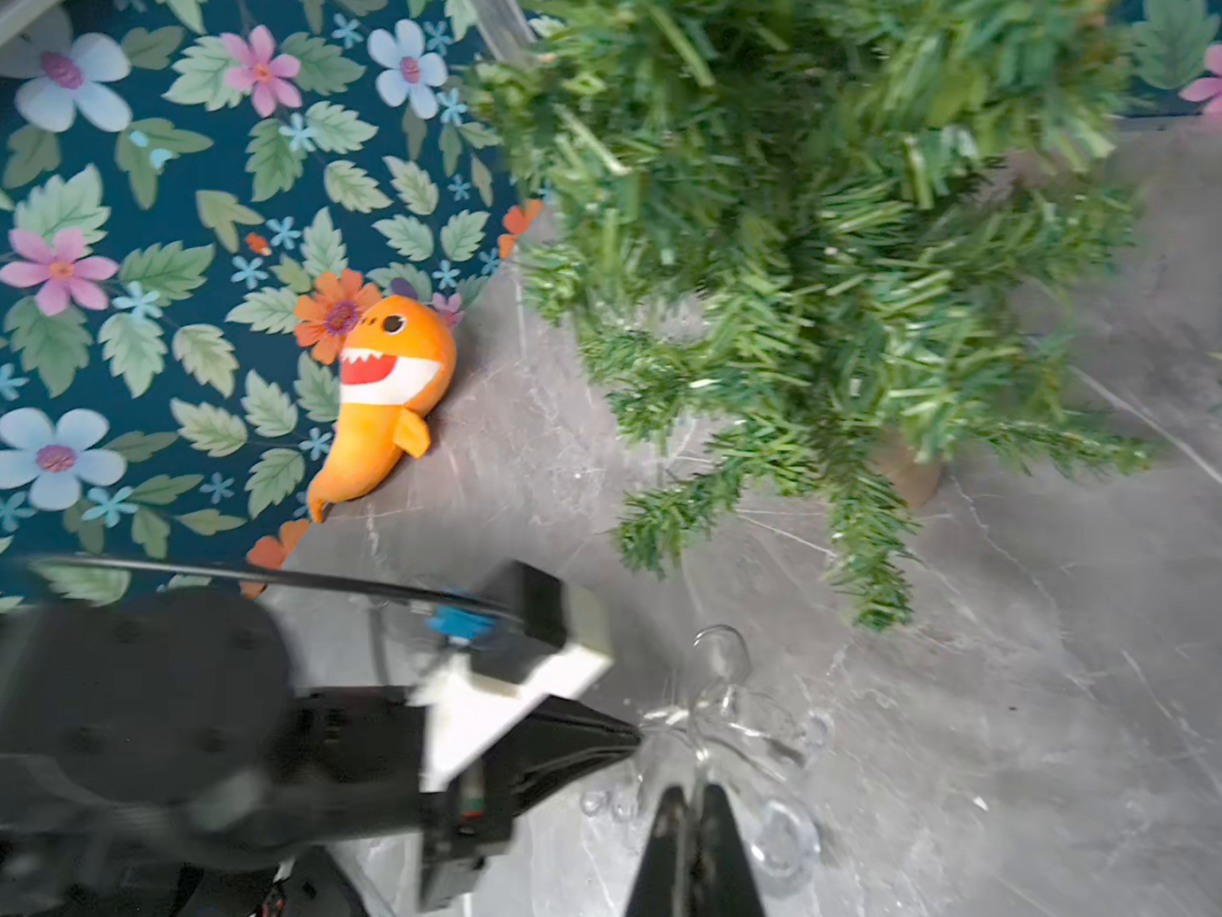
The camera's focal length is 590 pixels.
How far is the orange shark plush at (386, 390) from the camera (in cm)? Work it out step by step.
True size ≈ 19.8 cm
Endpoints: (351, 499), (416, 302)
Size in the image = sqrt((416 - 351)^2 + (499 - 302)^2) = 207 px
Distance = focal length * true size / size in the image = 590 * 19.8 / 207 = 56.4 cm
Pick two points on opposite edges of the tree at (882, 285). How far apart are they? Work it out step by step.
True size ≈ 20.4 cm
Endpoints: (539, 305), (1079, 274)
Size in the image = sqrt((1079 - 539)^2 + (305 - 274)^2) = 541 px
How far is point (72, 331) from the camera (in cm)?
52.3
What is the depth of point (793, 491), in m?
0.253
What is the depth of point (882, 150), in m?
0.197
